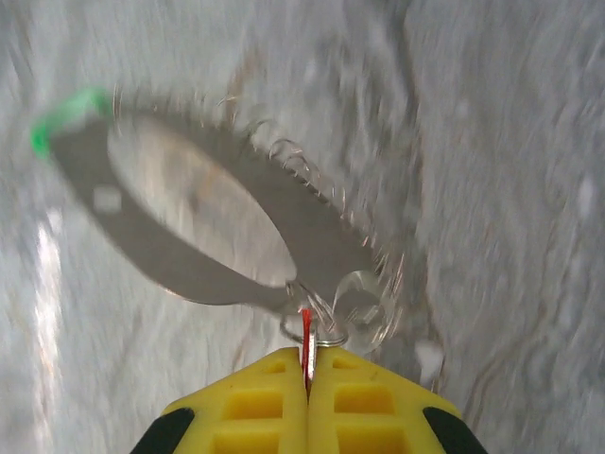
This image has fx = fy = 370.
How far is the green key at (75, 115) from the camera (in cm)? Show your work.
Physical size ≈ 5.1 cm
Endpoints: (31, 143), (109, 95)
Apparent size = √((109 − 31)² + (143 − 95)²) = 92 px
Distance from the camera = focal length × physical size / apparent size = 370 × 5.1 / 92 = 20.5 cm
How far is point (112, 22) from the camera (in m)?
0.23
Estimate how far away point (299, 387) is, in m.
0.07
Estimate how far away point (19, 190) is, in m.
0.20
